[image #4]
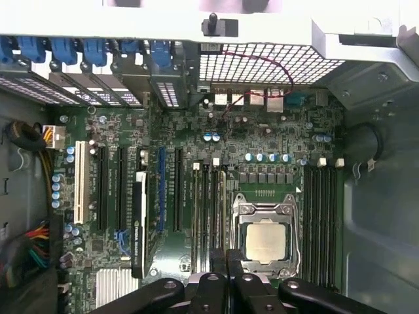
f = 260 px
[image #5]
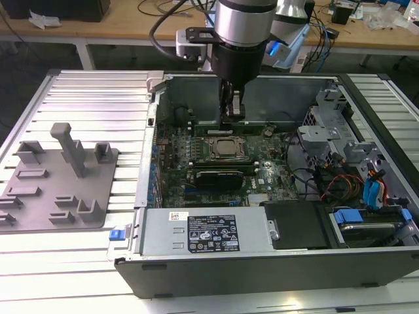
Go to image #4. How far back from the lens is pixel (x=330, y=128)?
295 millimeters
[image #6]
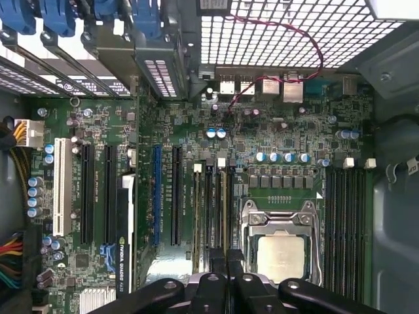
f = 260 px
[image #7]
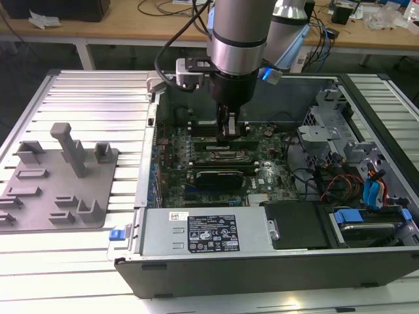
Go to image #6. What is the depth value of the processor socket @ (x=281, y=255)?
236 millimeters
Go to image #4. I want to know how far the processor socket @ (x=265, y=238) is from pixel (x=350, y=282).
106 millimeters
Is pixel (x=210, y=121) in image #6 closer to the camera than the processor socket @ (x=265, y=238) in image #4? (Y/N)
Y
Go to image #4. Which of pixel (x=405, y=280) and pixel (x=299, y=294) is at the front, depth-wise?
pixel (x=299, y=294)
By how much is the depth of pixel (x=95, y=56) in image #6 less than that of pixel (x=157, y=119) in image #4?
102 millimeters
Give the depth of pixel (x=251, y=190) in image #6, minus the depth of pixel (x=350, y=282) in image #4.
-39 millimeters
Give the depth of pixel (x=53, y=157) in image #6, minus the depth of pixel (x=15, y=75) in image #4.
50 millimeters
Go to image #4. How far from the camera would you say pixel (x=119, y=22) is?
134 millimeters
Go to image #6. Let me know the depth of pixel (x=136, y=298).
91 millimeters
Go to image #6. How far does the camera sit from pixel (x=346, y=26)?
143 millimeters
